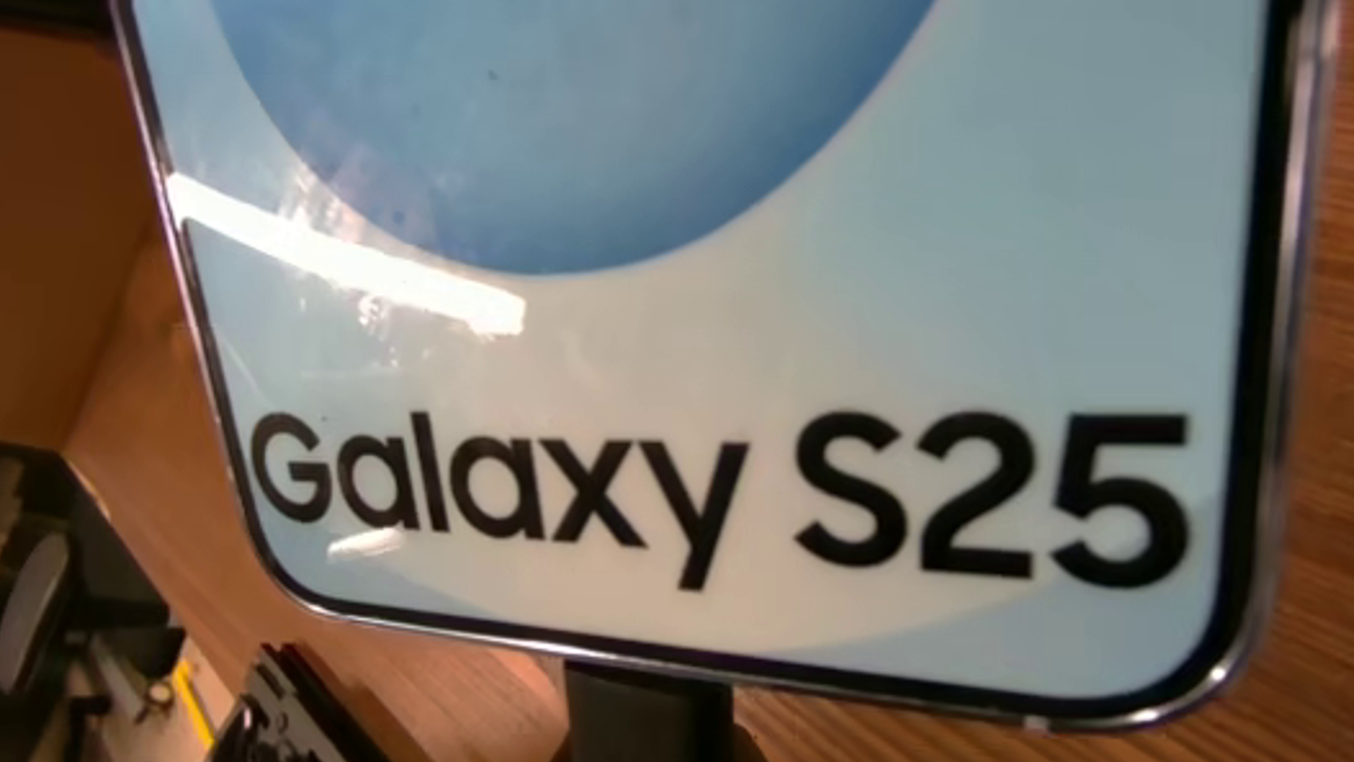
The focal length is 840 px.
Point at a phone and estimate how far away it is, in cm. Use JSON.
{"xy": [742, 310], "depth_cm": 5.3}
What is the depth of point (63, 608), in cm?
115.9
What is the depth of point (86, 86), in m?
0.613
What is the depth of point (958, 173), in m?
0.046
